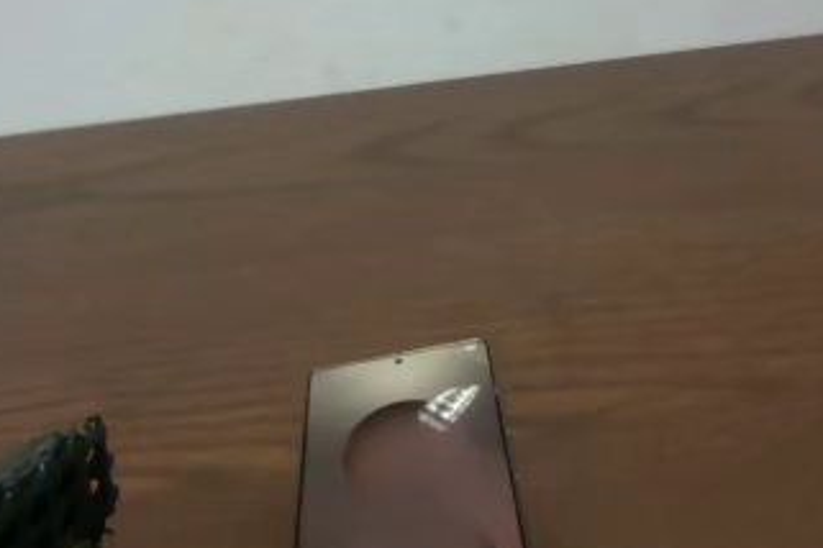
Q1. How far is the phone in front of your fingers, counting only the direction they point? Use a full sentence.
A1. The axial distance from the jaws to the phone is 12.8 cm.

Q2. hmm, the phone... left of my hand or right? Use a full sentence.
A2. In this image, the phone sits on the gripper's left.

